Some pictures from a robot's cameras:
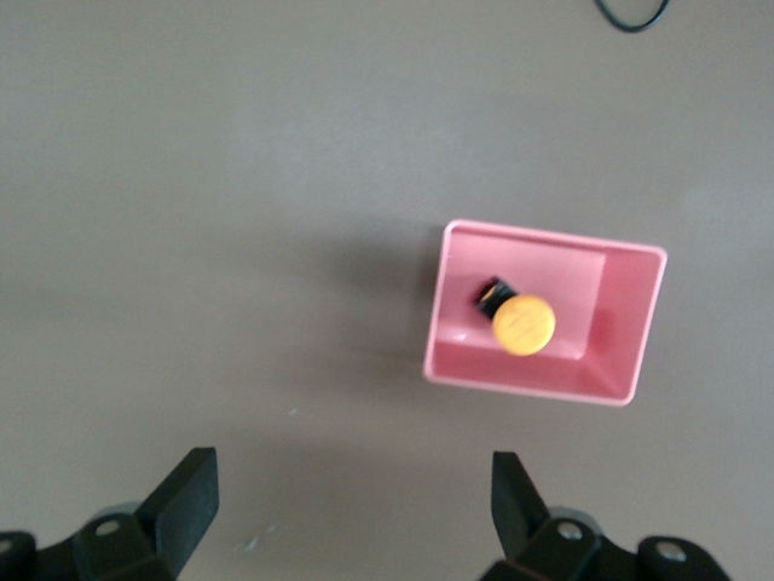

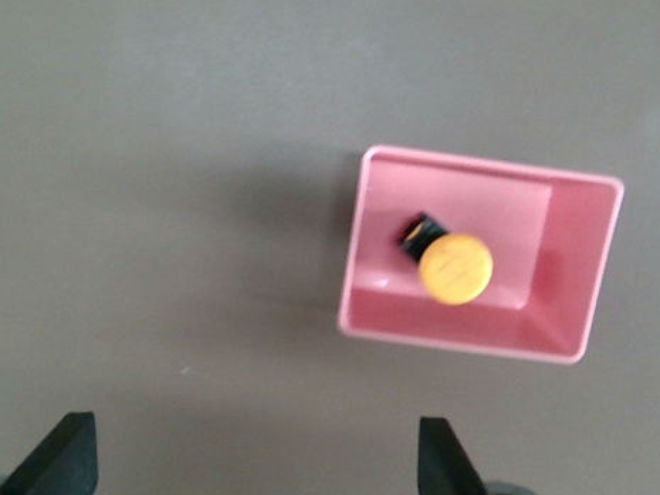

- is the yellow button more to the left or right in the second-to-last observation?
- right
